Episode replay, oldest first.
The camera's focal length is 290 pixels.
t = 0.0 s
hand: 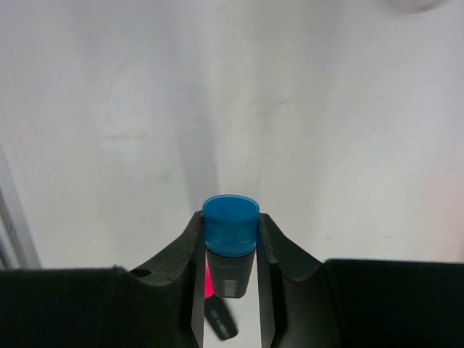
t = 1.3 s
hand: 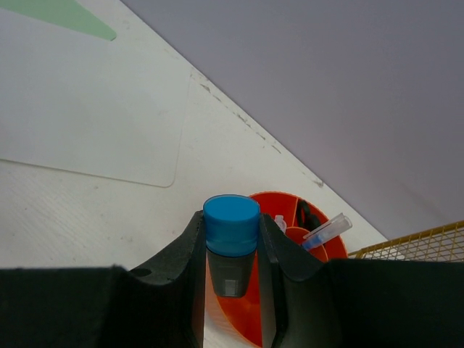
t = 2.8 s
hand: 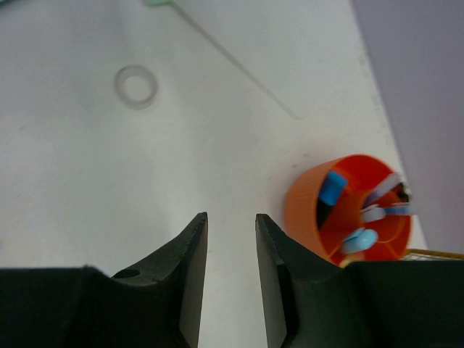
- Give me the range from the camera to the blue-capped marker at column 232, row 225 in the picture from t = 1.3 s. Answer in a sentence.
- The scene depth at the blue-capped marker at column 232, row 225 in the picture from t = 1.3 s is 12.9 cm.
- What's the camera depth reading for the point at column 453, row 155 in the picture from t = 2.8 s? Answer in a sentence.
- Seen from the camera, the point at column 453, row 155 in the picture from t = 2.8 s lies at a depth of 41.2 cm.
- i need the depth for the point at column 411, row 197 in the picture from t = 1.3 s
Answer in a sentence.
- The z-distance from the camera to the point at column 411, row 197 in the picture from t = 1.3 s is 36.7 cm.
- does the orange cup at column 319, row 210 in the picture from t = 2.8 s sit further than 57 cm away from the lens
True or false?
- False
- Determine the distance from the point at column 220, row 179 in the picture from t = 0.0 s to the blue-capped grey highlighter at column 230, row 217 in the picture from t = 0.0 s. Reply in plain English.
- Straight-line distance, the point at column 220, row 179 in the picture from t = 0.0 s to the blue-capped grey highlighter at column 230, row 217 in the picture from t = 0.0 s: 10.1 cm.
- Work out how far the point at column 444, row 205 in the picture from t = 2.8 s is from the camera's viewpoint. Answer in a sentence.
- The point at column 444, row 205 in the picture from t = 2.8 s lies at roughly 44.3 cm from the camera.
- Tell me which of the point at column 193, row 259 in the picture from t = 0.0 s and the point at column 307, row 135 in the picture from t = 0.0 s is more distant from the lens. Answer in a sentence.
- Seen from the camera, of the point at column 193, row 259 in the picture from t = 0.0 s and the point at column 307, row 135 in the picture from t = 0.0 s the further one is the point at column 307, row 135 in the picture from t = 0.0 s.
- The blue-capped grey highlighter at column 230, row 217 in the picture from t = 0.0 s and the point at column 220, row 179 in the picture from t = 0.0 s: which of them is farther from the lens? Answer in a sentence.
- Out of the blue-capped grey highlighter at column 230, row 217 in the picture from t = 0.0 s and the point at column 220, row 179 in the picture from t = 0.0 s, the one further from the camera is the point at column 220, row 179 in the picture from t = 0.0 s.
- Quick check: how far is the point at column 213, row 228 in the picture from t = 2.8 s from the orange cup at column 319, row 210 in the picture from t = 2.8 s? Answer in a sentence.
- The orange cup at column 319, row 210 in the picture from t = 2.8 s lies at a distance from the point at column 213, row 228 in the picture from t = 2.8 s of about 13.5 cm.
